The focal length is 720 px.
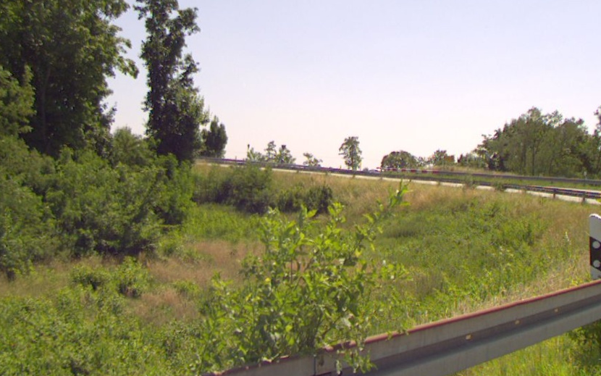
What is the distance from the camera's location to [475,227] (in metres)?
38.3

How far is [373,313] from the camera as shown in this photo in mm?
18210

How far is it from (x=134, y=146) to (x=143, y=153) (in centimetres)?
96

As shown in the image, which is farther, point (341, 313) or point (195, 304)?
point (195, 304)

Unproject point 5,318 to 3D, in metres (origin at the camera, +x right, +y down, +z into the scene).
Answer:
(-7.29, 3.09, 17.34)

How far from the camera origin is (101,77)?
39.1 meters

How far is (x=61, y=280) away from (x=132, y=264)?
2.87 metres

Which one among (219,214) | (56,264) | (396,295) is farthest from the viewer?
(219,214)

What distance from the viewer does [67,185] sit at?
104ft

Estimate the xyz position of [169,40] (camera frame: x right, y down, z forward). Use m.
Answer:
(-10.13, -10.89, 54.67)

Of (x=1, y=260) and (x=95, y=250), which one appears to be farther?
(x=95, y=250)

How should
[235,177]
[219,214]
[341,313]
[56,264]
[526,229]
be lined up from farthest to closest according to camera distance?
[235,177]
[219,214]
[526,229]
[56,264]
[341,313]

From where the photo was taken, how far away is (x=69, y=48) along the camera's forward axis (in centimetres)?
3816

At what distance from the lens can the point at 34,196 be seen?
31.5 m

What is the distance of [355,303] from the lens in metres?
20.7

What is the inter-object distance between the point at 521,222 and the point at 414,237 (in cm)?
984

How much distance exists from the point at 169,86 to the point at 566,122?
37525 mm

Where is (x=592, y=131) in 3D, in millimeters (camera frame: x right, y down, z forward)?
(28089, -5241, 71304)

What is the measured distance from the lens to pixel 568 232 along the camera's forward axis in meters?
24.9

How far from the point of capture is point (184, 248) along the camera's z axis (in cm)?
3396

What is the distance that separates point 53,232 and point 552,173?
51916 mm

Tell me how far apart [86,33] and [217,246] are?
52.1 ft

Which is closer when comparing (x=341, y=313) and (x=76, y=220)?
(x=341, y=313)
